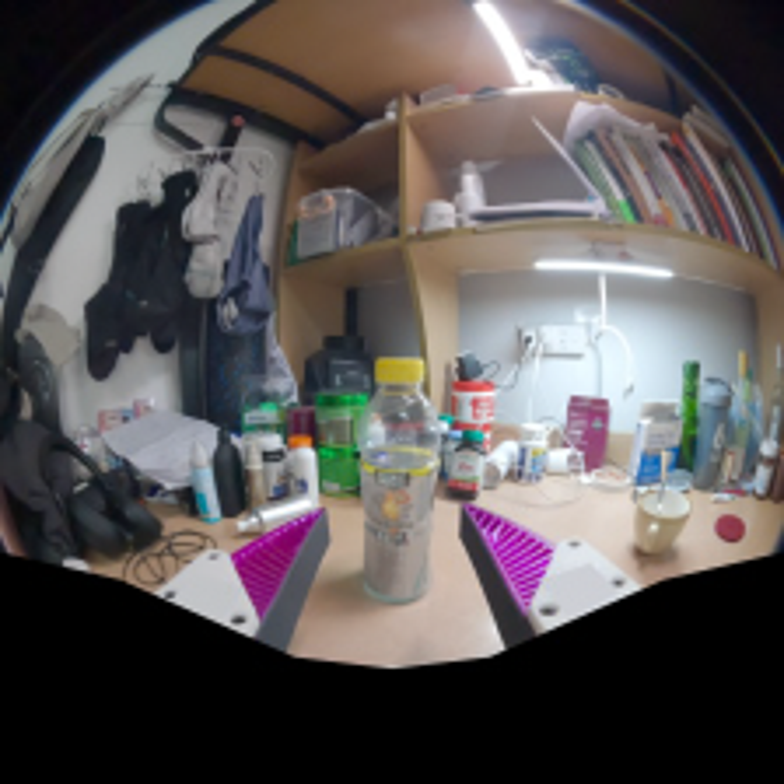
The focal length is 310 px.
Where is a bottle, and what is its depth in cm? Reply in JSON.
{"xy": [400, 456], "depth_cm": 23.0}
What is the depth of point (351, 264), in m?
0.68
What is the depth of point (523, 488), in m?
0.52
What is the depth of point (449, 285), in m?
0.72
